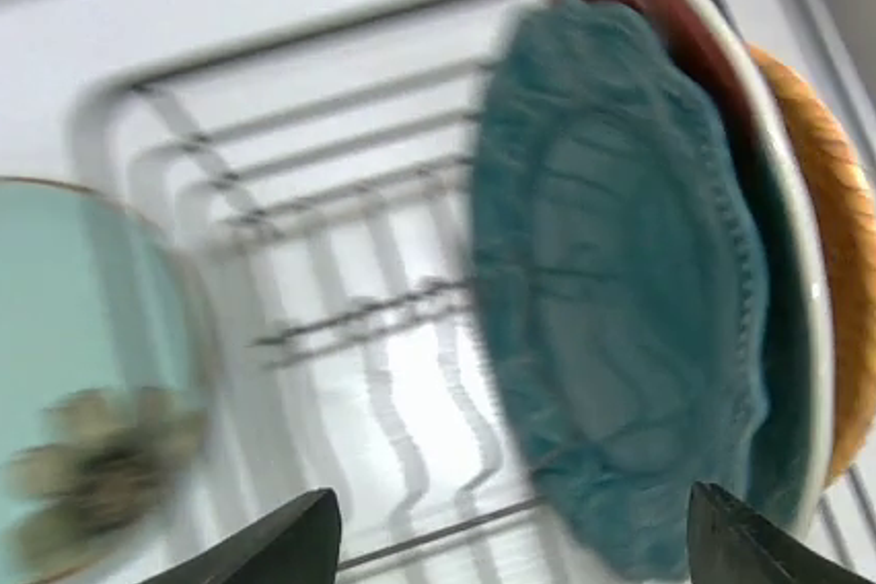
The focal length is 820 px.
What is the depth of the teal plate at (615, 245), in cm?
26.7
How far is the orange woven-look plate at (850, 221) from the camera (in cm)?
24.9
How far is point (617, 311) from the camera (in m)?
0.298
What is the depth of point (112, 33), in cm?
42.5
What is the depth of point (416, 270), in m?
0.408
